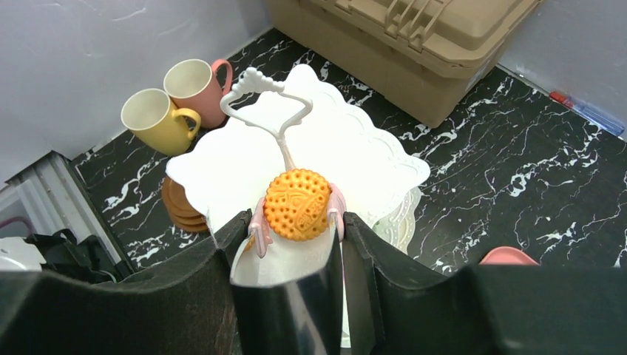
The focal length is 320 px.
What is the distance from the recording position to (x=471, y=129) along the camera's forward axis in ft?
1.776

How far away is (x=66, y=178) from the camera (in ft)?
1.908

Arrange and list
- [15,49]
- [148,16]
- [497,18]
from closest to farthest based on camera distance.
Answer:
[497,18] → [15,49] → [148,16]

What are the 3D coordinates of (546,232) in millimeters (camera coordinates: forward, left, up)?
(458, -336, -75)

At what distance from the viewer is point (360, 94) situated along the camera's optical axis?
595mm

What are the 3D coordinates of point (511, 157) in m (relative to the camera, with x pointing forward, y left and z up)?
(0.512, -0.318, 0.037)

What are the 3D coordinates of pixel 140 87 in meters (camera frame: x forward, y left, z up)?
(0.633, 0.346, 0.185)

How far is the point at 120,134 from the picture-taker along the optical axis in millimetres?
612

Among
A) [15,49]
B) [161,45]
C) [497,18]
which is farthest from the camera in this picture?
[161,45]

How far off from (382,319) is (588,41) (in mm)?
627

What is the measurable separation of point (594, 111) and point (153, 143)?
0.736 meters

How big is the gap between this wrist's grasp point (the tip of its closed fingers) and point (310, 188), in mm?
17

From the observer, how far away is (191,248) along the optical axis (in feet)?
0.313

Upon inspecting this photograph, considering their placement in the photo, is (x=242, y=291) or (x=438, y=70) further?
(x=438, y=70)

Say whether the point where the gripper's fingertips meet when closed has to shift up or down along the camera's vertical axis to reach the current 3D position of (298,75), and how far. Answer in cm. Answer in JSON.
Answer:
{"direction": "up", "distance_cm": 10.8}

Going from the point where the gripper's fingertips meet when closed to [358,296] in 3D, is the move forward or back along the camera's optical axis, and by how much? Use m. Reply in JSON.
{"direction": "back", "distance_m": 0.050}

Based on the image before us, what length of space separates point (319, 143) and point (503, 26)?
0.987ft

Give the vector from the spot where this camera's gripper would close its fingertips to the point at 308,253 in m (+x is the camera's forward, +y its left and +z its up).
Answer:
(0.064, -0.004, -0.031)

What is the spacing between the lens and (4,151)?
54.5 cm

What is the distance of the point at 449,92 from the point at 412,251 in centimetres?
23.3

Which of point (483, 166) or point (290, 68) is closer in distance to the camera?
point (483, 166)

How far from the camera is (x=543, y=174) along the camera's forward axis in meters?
0.495

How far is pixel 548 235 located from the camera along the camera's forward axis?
45.6 cm

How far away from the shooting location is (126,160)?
586 mm

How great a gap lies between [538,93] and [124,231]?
74.8cm

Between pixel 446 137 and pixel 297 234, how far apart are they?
0.457 m

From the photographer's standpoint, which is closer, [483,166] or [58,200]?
[483,166]
